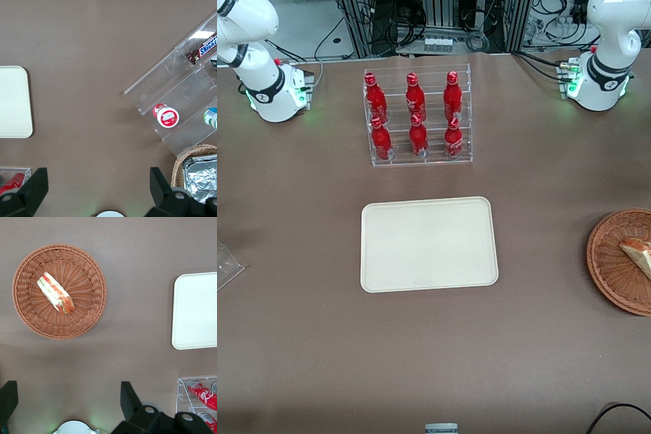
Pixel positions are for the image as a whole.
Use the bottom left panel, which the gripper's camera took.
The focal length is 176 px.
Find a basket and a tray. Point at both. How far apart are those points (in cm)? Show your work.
Basket: pixel (28, 310), depth ≈ 58.1 cm
Tray: pixel (202, 310), depth ≈ 60.8 cm
Gap across the image ≈ 59.8 cm
Depth gap = 60.8 - 58.1 = 2.7 cm
Total distance = √(gap across the image² + depth gap²) = √(59.8² + 2.7²) = 59.9 cm
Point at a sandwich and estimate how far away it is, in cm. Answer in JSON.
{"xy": [56, 293], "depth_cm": 48.8}
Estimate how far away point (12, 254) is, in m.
0.567
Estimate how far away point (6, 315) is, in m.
0.614
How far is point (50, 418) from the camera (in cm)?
71.6
